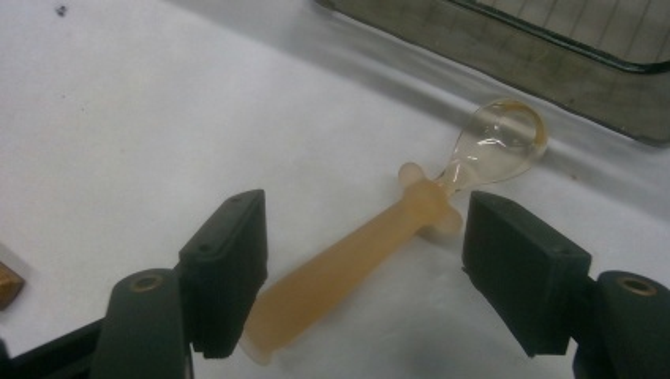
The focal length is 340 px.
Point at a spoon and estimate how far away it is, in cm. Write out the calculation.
Location: (501, 144)
Edge pixels: (252, 356), (531, 109)
Size in pixels = √((531 - 252)² + (356 - 109)²) = 373 px
True size ≈ 13.1 cm
Depth = focal length · true size / size in pixels = 340 · 13.1 / 373 = 11.9 cm
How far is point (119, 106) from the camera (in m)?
0.139
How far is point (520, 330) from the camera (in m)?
0.072
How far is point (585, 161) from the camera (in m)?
0.122
